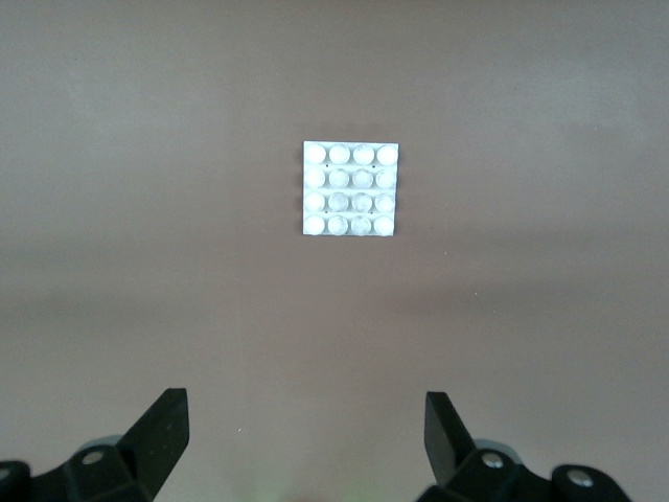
Is the spot at (361,383) set back farther from the camera than the spot at (66,121)? Format: JSON
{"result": true}
How far is the spot at (271,282) from where the picture was taken in millimeters? Format: JSON
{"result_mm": 591}
Depth to the spot at (308,248), please. Report lengths in millimeters. Format: JSON
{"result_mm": 582}
Need depth of the spot at (298,400) from the camera. Report lengths in millimeters. Format: JSON
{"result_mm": 638}
I'd like the distance from the camera to the spot at (54,373). Report lengths in millimeters. Format: JSON
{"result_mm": 613}
What's the range from the camera to the spot at (391,450) in millimeters? Format: JSON
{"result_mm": 665}
